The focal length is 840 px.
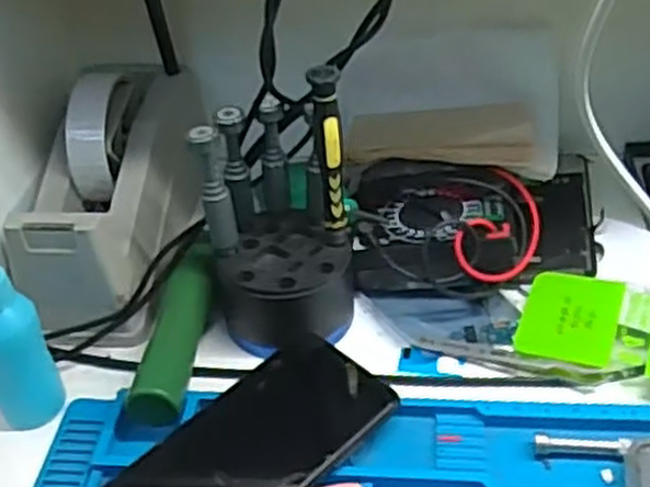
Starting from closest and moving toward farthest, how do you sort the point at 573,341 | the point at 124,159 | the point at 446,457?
1. the point at 446,457
2. the point at 573,341
3. the point at 124,159

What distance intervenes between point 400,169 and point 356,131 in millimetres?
55

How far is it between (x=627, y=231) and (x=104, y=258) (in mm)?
332

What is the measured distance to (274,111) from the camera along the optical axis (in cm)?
46.3

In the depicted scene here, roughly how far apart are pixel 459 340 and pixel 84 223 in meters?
0.225

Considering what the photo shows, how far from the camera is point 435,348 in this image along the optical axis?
1.616 ft

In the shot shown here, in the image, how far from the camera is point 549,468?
1.380 ft

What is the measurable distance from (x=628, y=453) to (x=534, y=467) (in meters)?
0.046

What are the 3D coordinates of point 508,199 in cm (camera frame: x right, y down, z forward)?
(11.4, -2.8, 51.9)

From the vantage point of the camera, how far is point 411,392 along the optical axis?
0.484m

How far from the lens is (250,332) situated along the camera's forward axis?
501mm

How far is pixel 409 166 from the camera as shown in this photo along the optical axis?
1.845 feet

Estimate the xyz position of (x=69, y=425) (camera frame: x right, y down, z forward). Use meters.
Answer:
(-0.139, 0.099, 0.460)

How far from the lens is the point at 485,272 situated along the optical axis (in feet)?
1.621

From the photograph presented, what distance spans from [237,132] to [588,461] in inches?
9.91

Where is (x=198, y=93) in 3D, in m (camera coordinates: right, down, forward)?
(-0.094, -0.112, 0.625)

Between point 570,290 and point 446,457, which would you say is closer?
point 446,457

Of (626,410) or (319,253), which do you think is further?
(319,253)

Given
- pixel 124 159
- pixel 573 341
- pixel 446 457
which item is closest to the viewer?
pixel 446 457

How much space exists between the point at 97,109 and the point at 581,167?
346 millimetres

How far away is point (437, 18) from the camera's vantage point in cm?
58.0

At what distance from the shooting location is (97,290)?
18.95 inches

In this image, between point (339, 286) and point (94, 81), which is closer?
point (339, 286)
